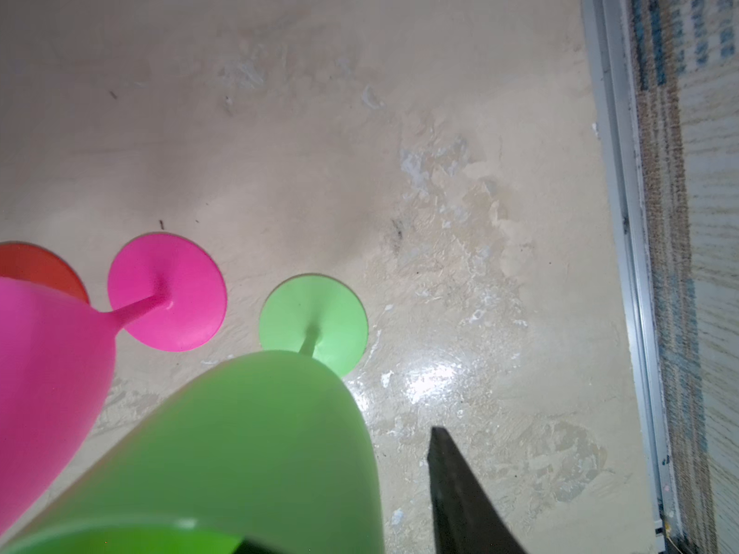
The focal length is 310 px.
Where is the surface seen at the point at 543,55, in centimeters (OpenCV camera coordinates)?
(10.5, -12.5, 18.2)

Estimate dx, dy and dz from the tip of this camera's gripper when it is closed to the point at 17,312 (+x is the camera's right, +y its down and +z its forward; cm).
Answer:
(-10.9, -4.0, 0.1)

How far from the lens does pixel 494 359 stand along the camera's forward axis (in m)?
0.228

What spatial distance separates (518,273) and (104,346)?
8.90 inches

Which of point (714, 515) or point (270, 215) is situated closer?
point (270, 215)

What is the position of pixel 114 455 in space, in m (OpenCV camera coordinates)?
(-0.050, 0.033, 0.064)

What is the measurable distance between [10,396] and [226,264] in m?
0.127

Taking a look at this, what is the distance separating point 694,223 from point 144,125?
374mm

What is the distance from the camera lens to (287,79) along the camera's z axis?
0.604ft

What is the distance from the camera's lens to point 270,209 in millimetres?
201

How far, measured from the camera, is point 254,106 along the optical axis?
0.188 meters

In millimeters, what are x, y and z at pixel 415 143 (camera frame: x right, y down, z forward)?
(29, -78, 193)

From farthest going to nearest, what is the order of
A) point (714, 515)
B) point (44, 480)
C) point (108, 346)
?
point (714, 515) > point (108, 346) > point (44, 480)

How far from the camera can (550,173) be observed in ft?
0.650

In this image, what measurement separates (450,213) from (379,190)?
0.048 m

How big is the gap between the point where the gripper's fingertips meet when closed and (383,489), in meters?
0.192

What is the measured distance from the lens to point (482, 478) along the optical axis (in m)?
0.253

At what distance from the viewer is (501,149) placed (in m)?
0.194

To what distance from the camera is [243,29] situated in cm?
17.8

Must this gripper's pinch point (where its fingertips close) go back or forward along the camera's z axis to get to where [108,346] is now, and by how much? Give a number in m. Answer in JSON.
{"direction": "forward", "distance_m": 0.031}

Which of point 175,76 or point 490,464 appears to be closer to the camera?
point 175,76

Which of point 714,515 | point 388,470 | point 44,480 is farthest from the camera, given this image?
point 714,515

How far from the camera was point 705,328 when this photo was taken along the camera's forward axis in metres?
0.234

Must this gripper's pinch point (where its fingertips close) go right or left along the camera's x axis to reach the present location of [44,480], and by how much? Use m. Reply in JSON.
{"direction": "left", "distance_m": 0.103}

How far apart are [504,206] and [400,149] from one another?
3.03 inches

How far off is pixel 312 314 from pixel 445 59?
6.72 inches

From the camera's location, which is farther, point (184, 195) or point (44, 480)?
point (184, 195)
